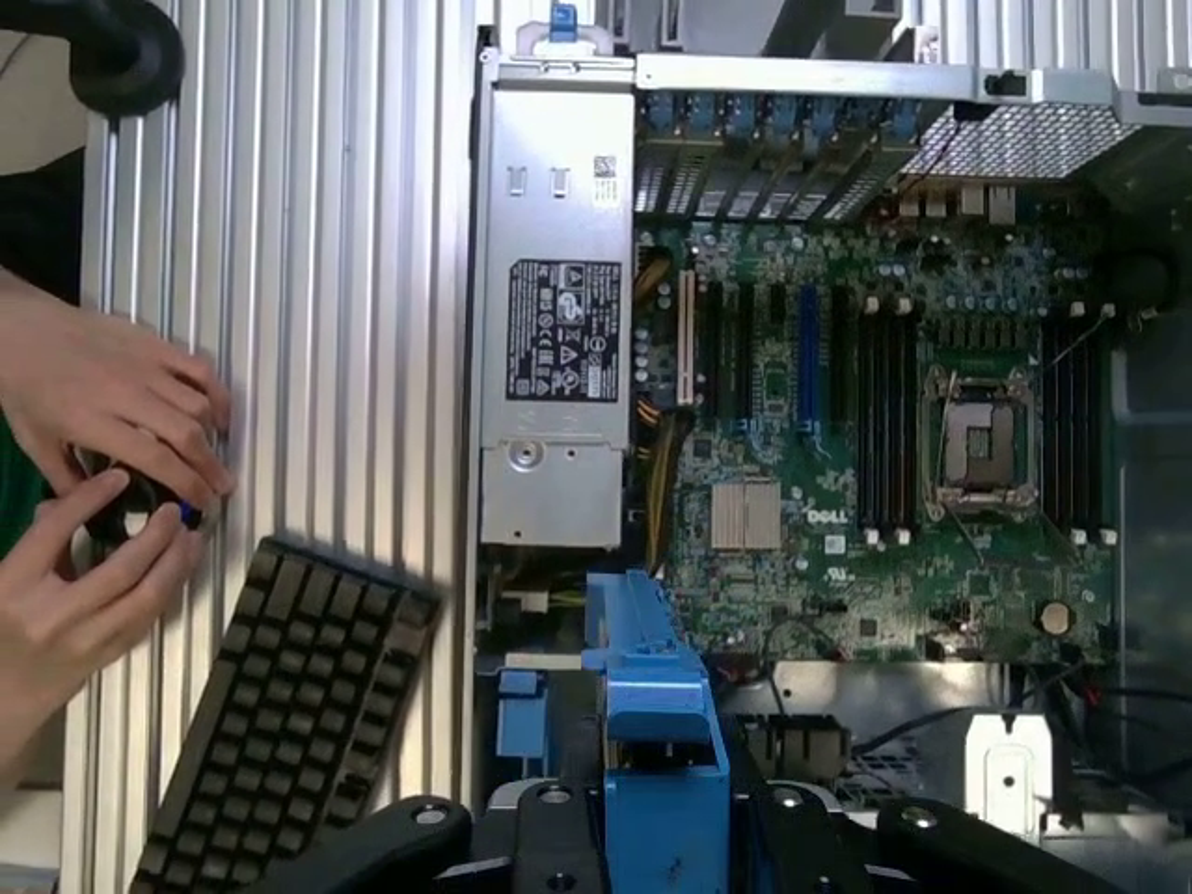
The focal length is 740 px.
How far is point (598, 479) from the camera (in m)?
0.330
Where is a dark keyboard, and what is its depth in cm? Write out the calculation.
Location: (282, 717)
Edges: (197, 710), (374, 779)
Apparent span = √((374 - 197)² + (779 - 710)²) = 190 px
Real span ≈ 11.8 cm
Distance = focal length × real span / apparent span = 740 × 11.8 / 190 = 46.0 cm
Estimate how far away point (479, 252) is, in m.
0.331
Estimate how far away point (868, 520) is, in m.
0.475
